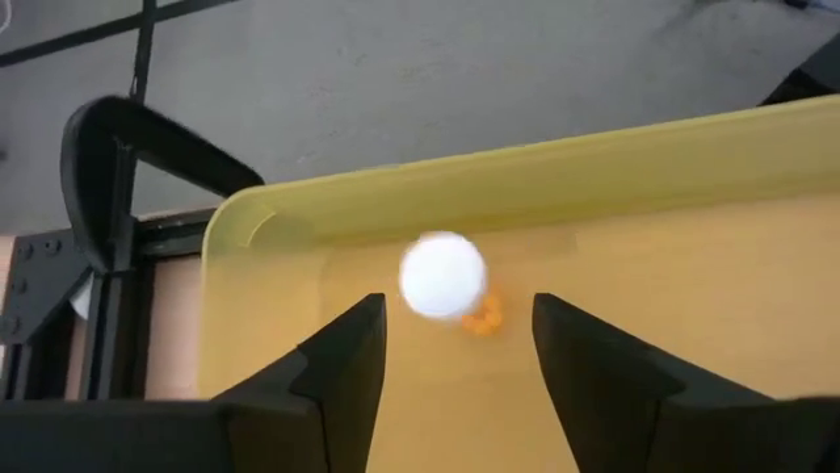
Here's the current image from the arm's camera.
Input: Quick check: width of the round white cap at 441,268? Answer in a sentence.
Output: The round white cap at 441,268 is roughly 26 millimetres across.
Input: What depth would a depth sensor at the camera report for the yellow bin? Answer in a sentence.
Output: From the viewpoint of this photo, the yellow bin is 168 millimetres away.
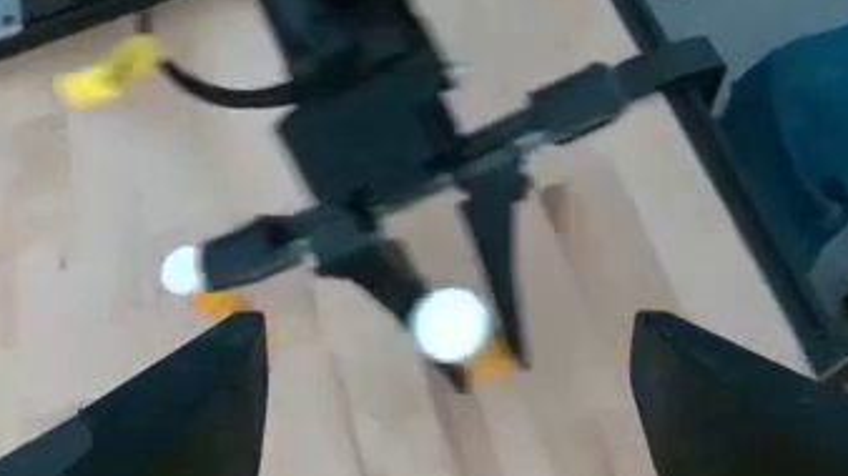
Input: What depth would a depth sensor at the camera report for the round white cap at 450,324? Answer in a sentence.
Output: From the viewpoint of this photo, the round white cap at 450,324 is 283 millimetres away.
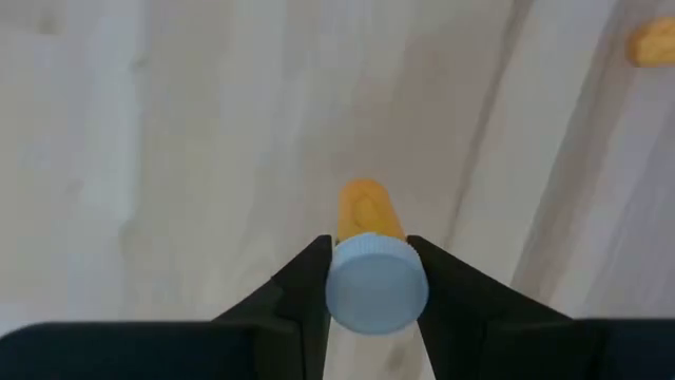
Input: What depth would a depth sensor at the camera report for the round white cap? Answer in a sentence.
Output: From the viewpoint of this photo, the round white cap is 81 millimetres away.
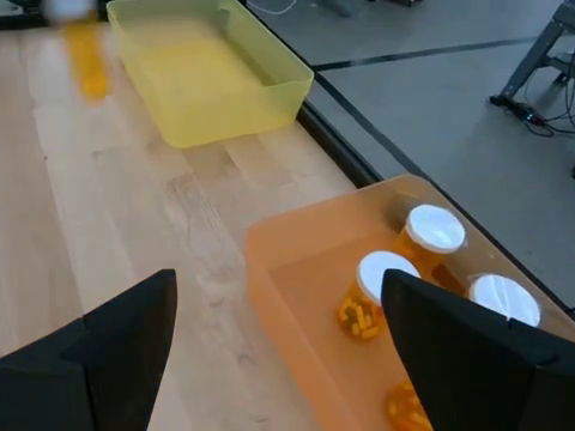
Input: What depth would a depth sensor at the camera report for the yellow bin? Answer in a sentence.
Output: From the viewpoint of this photo, the yellow bin is 532 millimetres away.
